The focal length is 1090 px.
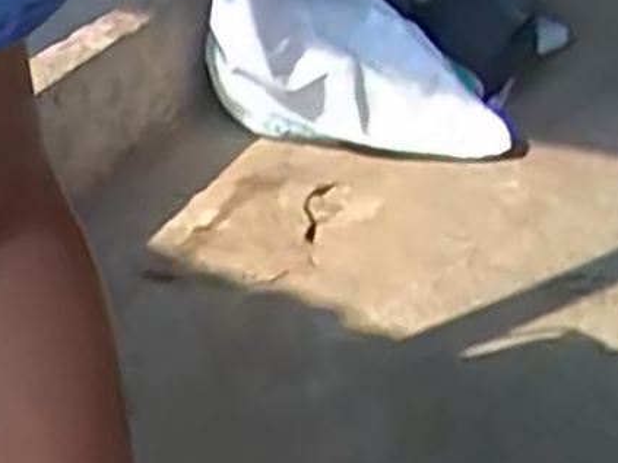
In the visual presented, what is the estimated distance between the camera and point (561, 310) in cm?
160.8

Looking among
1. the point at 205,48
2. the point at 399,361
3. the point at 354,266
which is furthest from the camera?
the point at 205,48

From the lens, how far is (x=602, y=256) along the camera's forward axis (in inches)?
66.63

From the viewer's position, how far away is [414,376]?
4.440ft

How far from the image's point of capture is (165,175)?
173.7 cm

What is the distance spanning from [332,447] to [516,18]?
3.759 feet

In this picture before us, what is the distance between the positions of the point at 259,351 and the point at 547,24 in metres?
0.99

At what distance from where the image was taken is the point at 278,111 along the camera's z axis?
1.73 m

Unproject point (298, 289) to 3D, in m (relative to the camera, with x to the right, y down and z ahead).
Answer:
(-0.014, 0.081, 1.514)

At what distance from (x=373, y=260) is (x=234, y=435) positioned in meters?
0.33

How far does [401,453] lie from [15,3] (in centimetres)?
100.7

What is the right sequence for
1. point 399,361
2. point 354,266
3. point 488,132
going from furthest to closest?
point 488,132 > point 354,266 > point 399,361

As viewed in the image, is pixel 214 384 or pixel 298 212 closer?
pixel 214 384

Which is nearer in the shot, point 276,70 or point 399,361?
point 399,361

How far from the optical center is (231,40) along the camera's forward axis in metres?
1.64

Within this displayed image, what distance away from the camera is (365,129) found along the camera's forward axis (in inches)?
68.32

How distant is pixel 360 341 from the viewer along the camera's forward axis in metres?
1.42

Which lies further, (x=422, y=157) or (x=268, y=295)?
(x=422, y=157)

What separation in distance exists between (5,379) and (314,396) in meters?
0.94

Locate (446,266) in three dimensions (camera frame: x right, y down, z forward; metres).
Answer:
(0.194, 0.049, 1.556)

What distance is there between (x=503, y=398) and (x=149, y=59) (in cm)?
86.0

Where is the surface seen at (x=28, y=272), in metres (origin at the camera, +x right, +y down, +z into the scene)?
(-0.102, 0.015, 0.393)

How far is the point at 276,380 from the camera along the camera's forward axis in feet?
4.54
